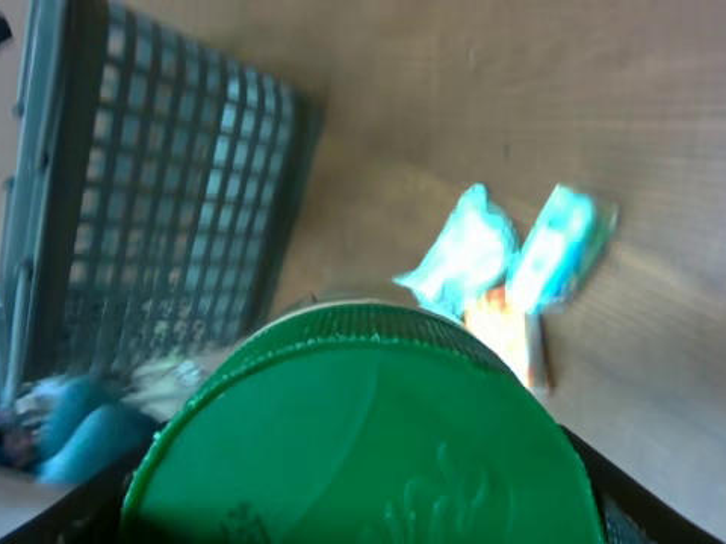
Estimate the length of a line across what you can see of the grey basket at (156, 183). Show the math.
True size ≈ 35.7 cm
Opposite edges: (139, 361), (176, 34)
Size in pixels = √((176 − 139)² + (361 − 34)²) = 329 px
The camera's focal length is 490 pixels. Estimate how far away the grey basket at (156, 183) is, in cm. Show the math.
Distance from the camera = focal length × true size ÷ size in pixels = 490 × 35.7 ÷ 329 = 53.2 cm
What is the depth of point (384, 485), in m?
0.07
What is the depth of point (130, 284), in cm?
52.4
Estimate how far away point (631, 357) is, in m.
0.31
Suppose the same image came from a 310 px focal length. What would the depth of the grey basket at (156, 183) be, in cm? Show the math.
Distance from the camera = focal length × true size ÷ size in pixels = 310 × 35.7 ÷ 329 = 33.6 cm
